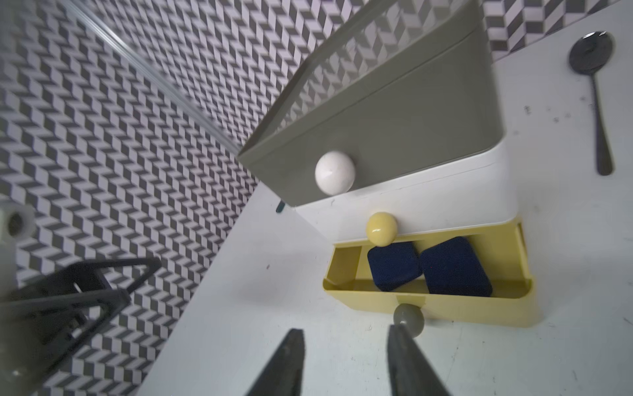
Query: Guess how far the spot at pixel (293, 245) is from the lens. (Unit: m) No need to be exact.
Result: approximately 0.44 m
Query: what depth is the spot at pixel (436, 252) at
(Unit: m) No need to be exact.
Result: approximately 0.23 m
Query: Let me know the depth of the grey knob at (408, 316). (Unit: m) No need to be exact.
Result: approximately 0.20 m
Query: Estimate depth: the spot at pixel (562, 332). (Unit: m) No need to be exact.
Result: approximately 0.17 m
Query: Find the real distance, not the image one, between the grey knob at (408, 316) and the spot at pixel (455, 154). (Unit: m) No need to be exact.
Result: approximately 0.14 m
